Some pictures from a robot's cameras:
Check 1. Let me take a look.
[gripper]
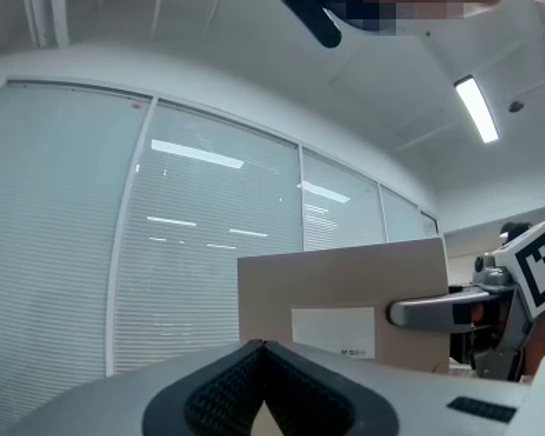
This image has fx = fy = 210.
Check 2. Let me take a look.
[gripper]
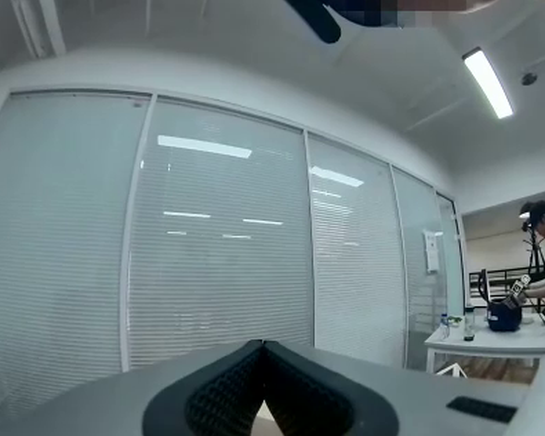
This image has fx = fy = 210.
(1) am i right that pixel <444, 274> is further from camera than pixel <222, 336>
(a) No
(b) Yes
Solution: b
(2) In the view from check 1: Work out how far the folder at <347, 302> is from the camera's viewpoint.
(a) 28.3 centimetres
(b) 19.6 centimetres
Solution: b
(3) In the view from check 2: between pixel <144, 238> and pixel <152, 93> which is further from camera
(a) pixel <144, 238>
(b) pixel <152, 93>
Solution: b
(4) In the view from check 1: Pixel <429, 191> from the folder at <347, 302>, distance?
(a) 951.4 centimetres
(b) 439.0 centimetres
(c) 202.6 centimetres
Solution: b
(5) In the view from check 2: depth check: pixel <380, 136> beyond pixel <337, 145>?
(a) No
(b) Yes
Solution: b
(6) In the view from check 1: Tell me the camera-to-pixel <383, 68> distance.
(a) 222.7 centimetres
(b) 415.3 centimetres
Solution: a
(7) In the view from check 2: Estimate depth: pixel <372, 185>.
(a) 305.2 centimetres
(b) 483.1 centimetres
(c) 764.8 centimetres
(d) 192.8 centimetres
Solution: d
